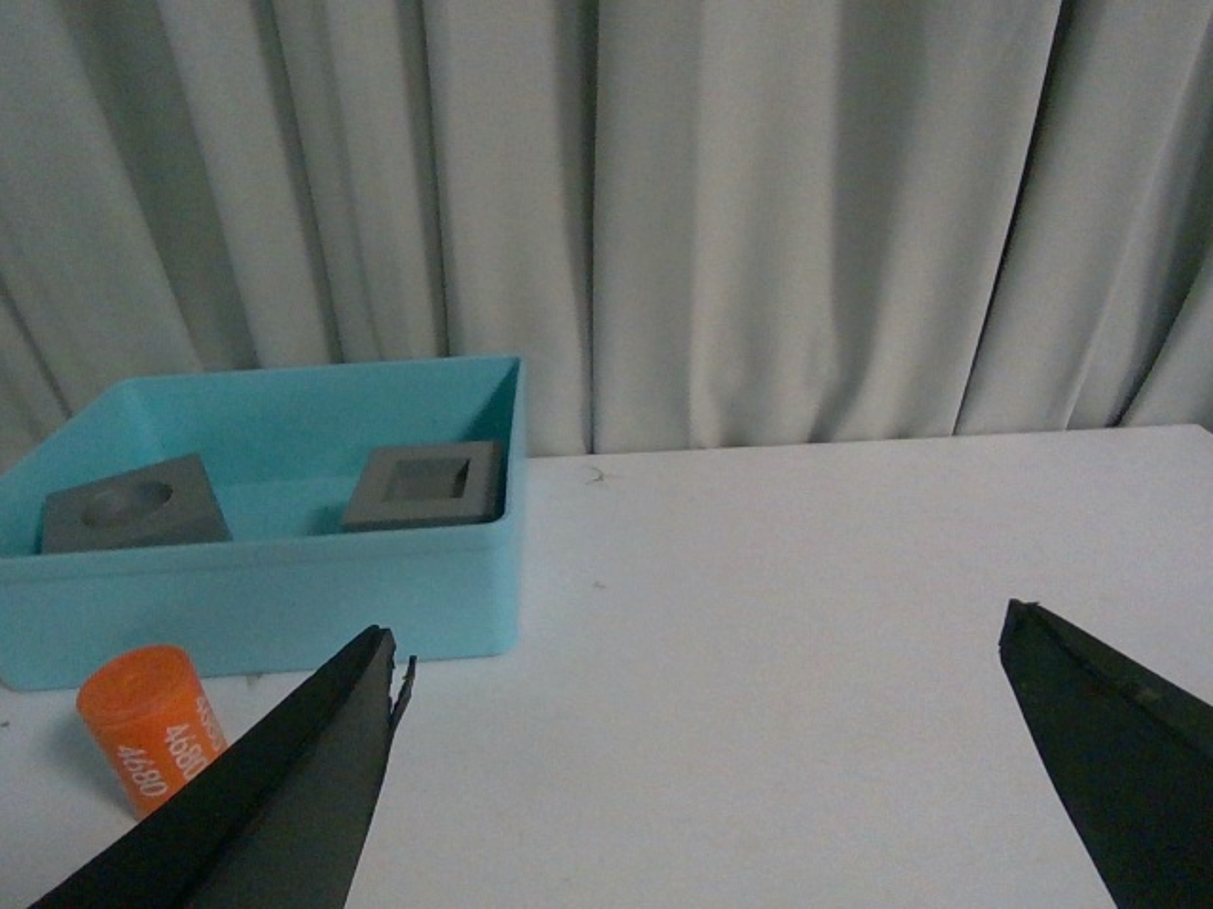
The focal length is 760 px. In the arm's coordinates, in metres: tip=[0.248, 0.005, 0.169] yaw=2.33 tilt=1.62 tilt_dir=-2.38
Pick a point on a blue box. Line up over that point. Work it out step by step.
Blue box: pixel (57, 605)
Going straight down, the gripper lands: below the picture
Gap right in the picture ≈ -0.314 m
Gap up in the picture ≈ 0.243 m
Picture right, in the arm's axes = (cos(yaw), sin(yaw)) = (cos(2.33), sin(2.33)) = (-0.688, 0.725)
Picture up, in the arm's axes = (-sin(yaw), cos(yaw)) = (-0.725, -0.688)
Move = gap right · picture right + gap up · picture up = -0.314 · (-0.688, 0.725) + 0.243 · (-0.725, -0.688) = (0.040, -0.395) m
Goal = tip + move = (0.248, 0.005) + (0.040, -0.395) = (0.288, -0.390) m
Length of the move = √(0.040² + (-0.395)²) = 0.397 m
Already lined up (within 0.02 m)? 0.397 ≥ 0.02, so no
